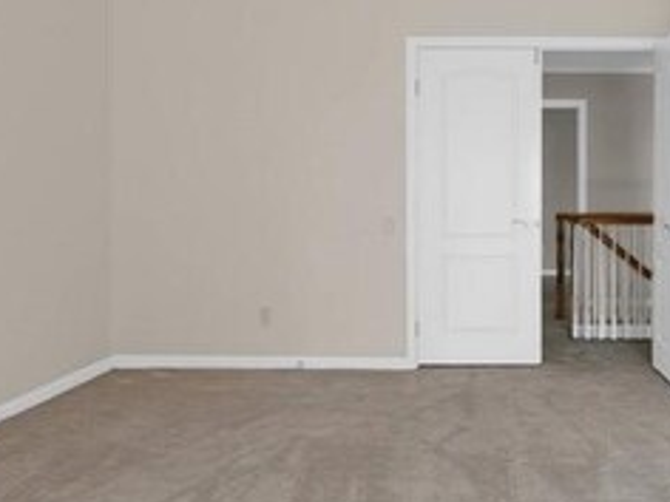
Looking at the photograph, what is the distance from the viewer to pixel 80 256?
5.41 metres

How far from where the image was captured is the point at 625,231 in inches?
277

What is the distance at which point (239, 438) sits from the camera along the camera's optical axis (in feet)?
13.6

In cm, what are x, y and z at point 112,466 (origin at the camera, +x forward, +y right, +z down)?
(375, -92, 89)

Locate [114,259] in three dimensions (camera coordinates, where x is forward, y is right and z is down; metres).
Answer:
(5.86, -1.43, 0.05)

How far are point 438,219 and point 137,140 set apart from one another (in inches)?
80.8

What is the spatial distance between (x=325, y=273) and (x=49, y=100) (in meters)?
1.99

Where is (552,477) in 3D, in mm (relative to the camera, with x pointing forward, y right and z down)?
(3512, 866, 898)

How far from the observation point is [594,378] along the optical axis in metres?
5.43

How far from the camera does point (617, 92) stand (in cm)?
1122

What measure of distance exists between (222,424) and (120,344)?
1707mm

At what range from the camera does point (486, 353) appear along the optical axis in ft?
19.3

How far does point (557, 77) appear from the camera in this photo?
11221mm

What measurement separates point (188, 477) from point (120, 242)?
260cm

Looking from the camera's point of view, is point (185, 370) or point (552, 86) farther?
point (552, 86)

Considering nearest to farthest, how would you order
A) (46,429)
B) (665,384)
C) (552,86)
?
(46,429)
(665,384)
(552,86)

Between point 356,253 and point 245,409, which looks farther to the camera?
point 356,253

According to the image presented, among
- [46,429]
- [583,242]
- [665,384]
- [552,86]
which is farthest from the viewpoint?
[552,86]

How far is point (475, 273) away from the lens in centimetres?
588

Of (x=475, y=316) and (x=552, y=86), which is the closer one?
(x=475, y=316)

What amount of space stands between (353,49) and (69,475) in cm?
326

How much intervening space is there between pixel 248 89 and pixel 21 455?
9.12ft

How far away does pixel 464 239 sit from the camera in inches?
231
